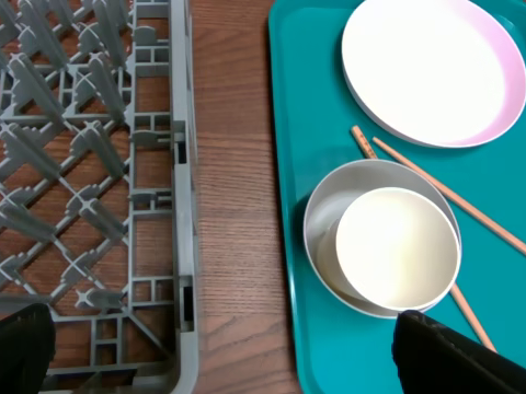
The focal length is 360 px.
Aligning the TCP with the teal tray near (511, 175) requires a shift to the right.
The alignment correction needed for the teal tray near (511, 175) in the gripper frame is 11 in to the right and 2 in down.
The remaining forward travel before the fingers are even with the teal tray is 10 in.
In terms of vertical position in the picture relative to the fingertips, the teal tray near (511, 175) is further up.
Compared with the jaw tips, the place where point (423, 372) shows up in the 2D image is lower.
